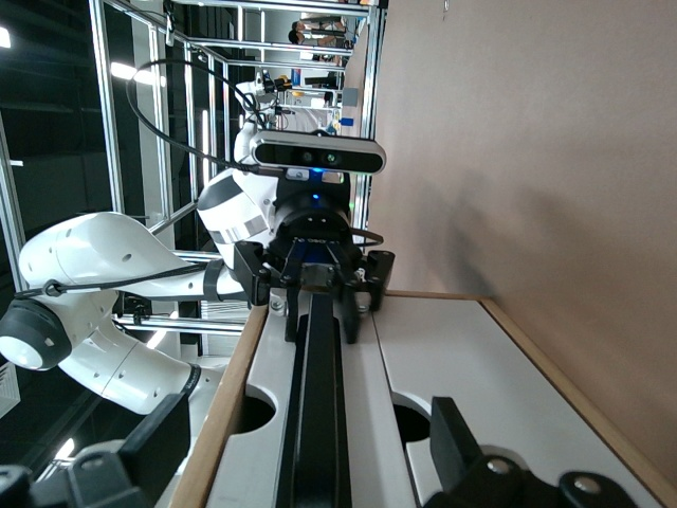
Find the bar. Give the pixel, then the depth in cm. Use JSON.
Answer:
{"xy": [321, 414], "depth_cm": 16.4}

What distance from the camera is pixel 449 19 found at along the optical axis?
55.3 centimetres

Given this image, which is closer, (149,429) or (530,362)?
(149,429)

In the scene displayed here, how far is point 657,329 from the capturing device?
0.623ft

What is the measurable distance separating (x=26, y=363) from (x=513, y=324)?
0.577 m

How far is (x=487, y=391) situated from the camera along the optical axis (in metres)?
0.233

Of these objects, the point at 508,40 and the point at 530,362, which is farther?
the point at 508,40

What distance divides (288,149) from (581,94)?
0.649 feet

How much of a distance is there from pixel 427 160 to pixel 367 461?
0.529 metres

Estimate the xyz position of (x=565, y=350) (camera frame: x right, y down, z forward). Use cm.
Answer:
(14.4, 6.1, 26.1)

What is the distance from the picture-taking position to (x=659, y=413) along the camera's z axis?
0.187 m

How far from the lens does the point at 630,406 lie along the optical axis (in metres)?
0.203

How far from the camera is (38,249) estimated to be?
50.3 cm

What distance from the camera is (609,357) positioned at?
22.0 centimetres

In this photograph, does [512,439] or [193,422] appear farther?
[193,422]

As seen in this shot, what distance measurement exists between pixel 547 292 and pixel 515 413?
10.4 centimetres

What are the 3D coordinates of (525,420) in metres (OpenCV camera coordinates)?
(0.095, 0.085, 0.210)

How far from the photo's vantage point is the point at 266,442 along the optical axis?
0.173 m
